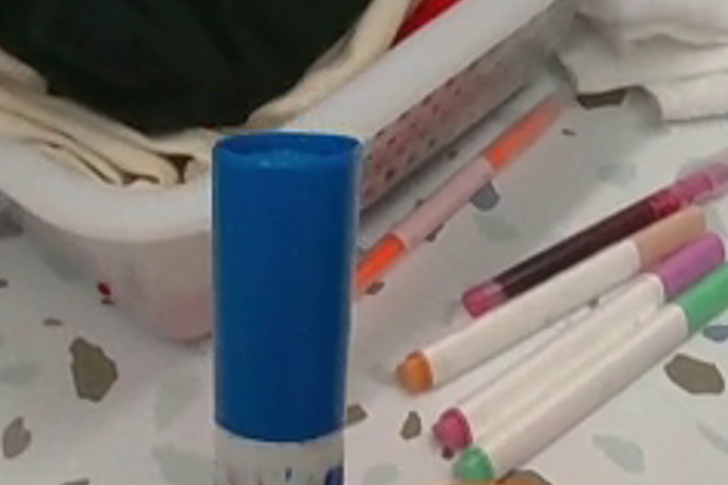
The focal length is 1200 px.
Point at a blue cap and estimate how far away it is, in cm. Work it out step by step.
Position in the image: (284, 185)
Endpoints: (285, 133), (285, 440)
Size in pixels = 440 - 133 = 307 px
Physical size ≈ 3.2 cm
Distance = focal length × physical size / size in pixels = 1200 × 3.2 / 307 = 12.5 cm
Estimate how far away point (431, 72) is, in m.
0.303
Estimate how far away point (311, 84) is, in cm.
32.8
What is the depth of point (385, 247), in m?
0.395
